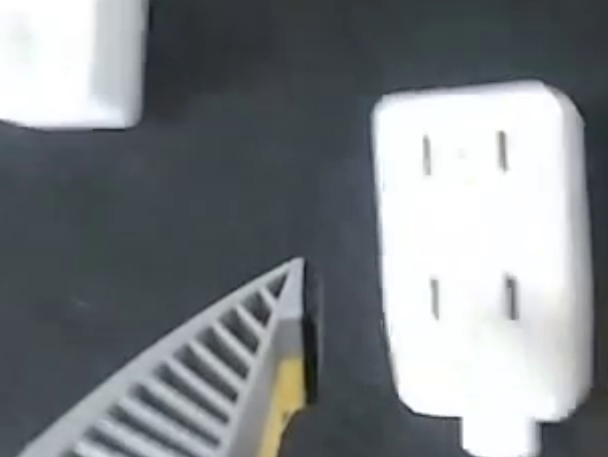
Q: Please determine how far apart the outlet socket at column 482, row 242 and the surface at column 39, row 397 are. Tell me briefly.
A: Around 4.2 inches.
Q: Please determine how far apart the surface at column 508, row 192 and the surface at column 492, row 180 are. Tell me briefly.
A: Around 0.1 inches.
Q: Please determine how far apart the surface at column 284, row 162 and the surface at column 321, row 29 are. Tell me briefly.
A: Around 1.0 inches.
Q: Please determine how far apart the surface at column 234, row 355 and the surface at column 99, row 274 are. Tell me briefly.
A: Around 3.4 inches.
